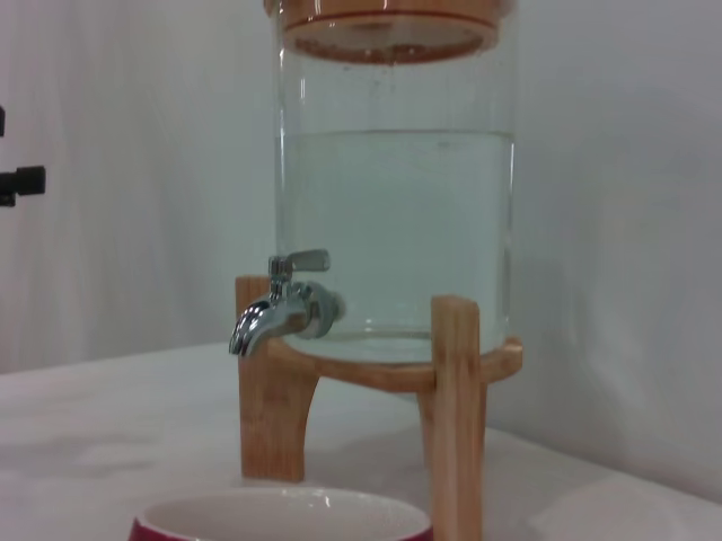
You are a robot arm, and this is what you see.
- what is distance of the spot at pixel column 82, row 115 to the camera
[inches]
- 50.4 in
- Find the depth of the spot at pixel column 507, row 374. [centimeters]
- 40.7 cm
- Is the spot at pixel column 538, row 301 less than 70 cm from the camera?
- yes
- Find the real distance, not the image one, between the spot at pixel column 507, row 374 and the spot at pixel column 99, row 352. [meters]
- 1.097 m
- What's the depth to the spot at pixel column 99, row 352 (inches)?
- 52.1 in
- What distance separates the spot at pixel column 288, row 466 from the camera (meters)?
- 0.481 m
